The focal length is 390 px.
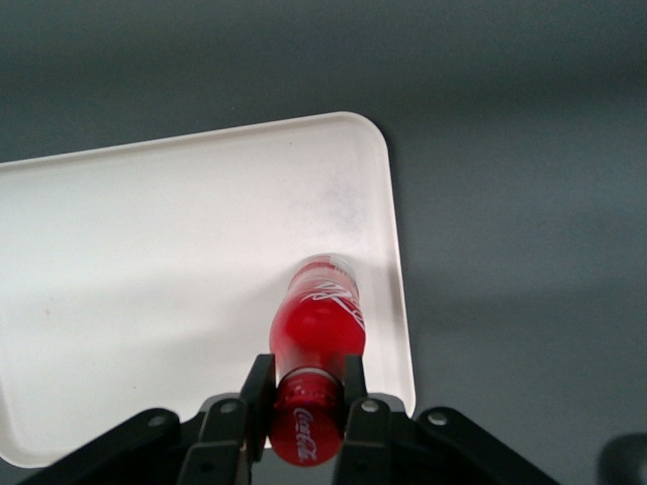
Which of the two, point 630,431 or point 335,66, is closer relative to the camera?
point 335,66

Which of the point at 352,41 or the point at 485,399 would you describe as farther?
the point at 485,399

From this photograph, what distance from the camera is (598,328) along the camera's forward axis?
12.28 inches

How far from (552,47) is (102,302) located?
1.354 ft

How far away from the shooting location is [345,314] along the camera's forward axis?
0.192 m

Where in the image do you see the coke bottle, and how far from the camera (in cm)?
[316, 321], 18.2 cm

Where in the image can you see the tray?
(152, 253)

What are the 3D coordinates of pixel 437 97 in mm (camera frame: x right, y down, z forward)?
(83, -111, 296)

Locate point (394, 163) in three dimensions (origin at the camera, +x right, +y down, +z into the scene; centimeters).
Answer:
(5.2, -6.2, 30.4)

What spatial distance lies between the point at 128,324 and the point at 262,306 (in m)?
0.118

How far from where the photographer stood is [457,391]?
32.4cm

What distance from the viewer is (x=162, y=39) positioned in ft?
0.990

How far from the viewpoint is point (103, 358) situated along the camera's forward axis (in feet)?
1.105

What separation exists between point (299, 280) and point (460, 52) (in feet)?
0.688

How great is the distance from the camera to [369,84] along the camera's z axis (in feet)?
0.977

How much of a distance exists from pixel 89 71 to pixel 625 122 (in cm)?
41.8

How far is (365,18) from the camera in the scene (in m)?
0.292

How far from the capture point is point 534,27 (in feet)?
0.941
